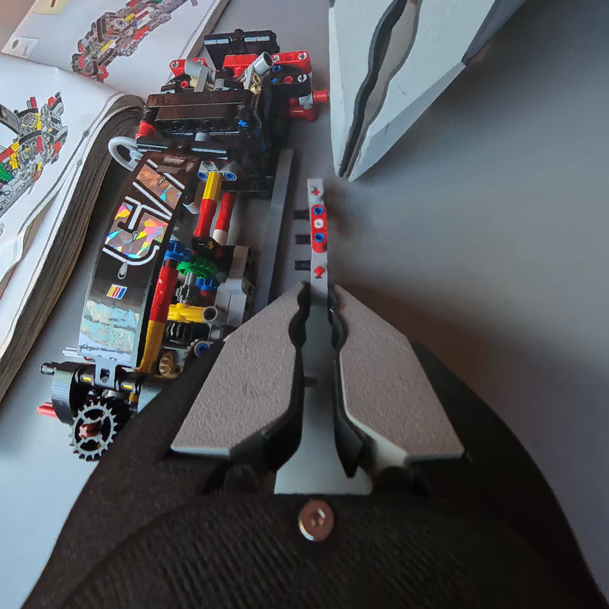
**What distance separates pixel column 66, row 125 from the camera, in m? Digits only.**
0.202

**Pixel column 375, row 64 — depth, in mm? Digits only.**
133

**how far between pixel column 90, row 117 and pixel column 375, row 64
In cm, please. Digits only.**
17.7

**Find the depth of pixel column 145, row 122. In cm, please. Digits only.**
14.6

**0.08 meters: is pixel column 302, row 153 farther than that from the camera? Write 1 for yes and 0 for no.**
1

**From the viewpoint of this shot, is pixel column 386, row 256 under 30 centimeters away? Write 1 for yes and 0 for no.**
1

